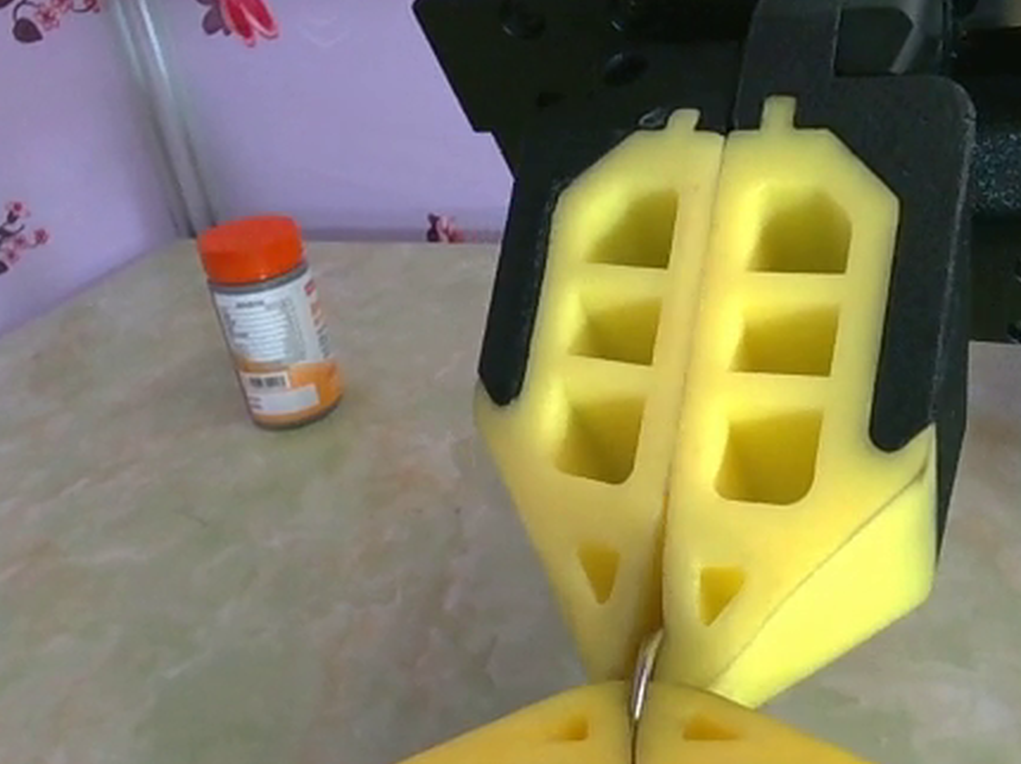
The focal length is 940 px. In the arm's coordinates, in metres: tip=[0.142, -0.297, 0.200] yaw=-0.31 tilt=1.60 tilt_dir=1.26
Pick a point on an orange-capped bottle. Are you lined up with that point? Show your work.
Orange-capped bottle: at (262, 285)
Going straight down, the gripper lands at: (635, 672)
Offset right in the picture ≈ -0.206 m
Offset up in the picture ≈ 0.375 m
Picture right, in the arm's axes = (cos(yaw), sin(yaw)) = (cos(-0.31), sin(-0.31)) = (0.952, -0.305)
Picture up, in the arm's axes = (-sin(yaw), cos(yaw)) = (0.305, 0.952)
Move = offset right * picture right + offset up * picture up = -0.206 * (0.952, -0.305) + 0.375 * (0.305, 0.952) = (-0.082, 0.420) m
New position = tip + move = (0.142, -0.297) + (-0.082, 0.420) = (0.060, 0.123) m
Length of the move = sqrt((-0.082)^2 + 0.420^2) = 0.428 m
Lined up (within 0.02 m)? 0.428 >= 0.02, so no
